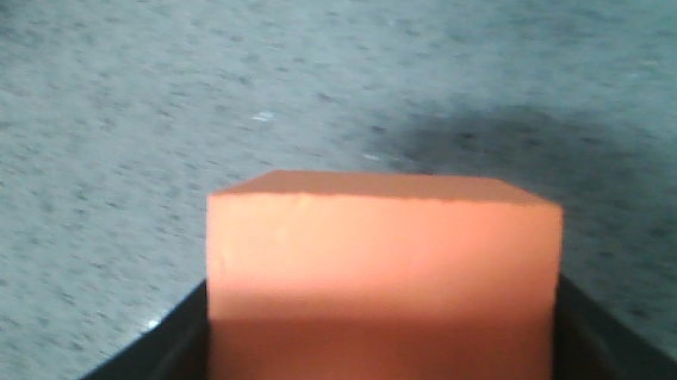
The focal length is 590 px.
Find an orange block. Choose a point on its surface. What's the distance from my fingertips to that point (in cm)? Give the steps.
Where the fingertips would meet: pixel (392, 306), depth ≈ 11.7 cm
Orange block: pixel (383, 303), depth ≈ 9.8 cm
Forward = object depth − fingertip depth = 9.8 − 11.7 = -1.9 cm
Right of the fingertips ≈ -0.2 cm
Down from the fingertips ≈ -0.6 cm
Total distance = √(forward² + right² + down²) = √((-1.9)² + (-0.2)² + (-0.6)²) = 2.0 cm
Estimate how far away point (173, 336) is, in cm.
8.5
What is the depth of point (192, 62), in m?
0.23
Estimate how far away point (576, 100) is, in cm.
21.1
